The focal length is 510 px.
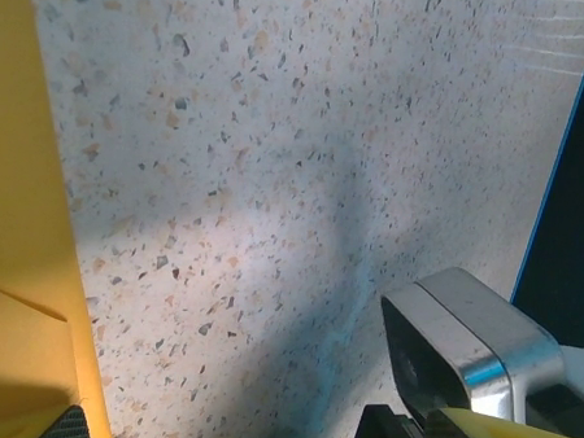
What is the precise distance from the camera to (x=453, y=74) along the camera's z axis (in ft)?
0.703

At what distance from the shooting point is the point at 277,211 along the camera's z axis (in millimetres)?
134

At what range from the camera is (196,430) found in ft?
0.427

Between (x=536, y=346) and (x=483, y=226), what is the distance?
0.244m

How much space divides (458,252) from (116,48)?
0.265 metres

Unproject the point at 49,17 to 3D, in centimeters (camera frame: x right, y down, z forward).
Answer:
(-3.5, -2.9, 7.1)

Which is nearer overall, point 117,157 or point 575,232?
point 117,157

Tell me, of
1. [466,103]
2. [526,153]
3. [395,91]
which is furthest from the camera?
[526,153]

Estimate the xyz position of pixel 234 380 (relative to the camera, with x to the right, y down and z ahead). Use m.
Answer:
(-0.016, 0.045, 0.139)

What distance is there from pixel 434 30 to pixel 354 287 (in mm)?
96

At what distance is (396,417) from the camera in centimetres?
17.2

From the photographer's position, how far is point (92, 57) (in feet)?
0.256

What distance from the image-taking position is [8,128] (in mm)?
69

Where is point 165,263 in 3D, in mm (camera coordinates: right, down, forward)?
(-27, 9, 104)

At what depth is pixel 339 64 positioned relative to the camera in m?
0.139

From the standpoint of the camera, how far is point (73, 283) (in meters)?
0.084

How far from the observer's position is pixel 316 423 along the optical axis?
0.199m

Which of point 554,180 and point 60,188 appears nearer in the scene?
point 60,188

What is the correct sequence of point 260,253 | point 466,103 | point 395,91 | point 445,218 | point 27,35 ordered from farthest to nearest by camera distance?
point 445,218
point 466,103
point 395,91
point 260,253
point 27,35

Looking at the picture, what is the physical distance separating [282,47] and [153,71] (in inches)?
1.49

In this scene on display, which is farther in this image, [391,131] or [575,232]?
[575,232]

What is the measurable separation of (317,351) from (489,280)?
283 millimetres

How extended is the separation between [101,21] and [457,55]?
0.167 metres
